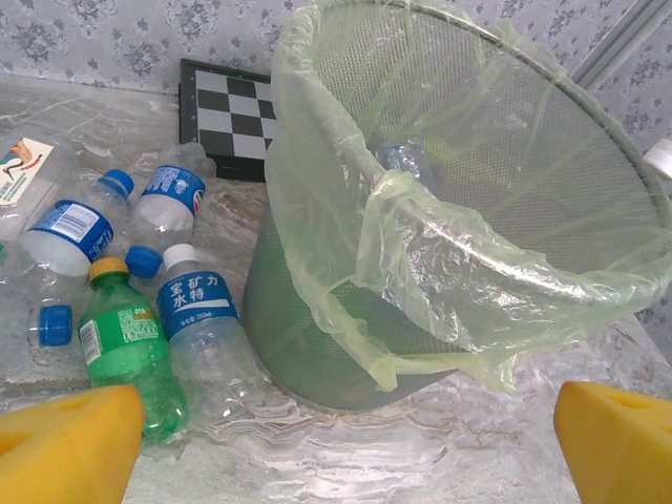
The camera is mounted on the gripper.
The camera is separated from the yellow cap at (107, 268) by 35.1 cm.
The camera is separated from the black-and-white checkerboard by 52.5 cm.
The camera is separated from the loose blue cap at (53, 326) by 31.5 cm.
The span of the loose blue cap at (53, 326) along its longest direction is 3.1 cm.
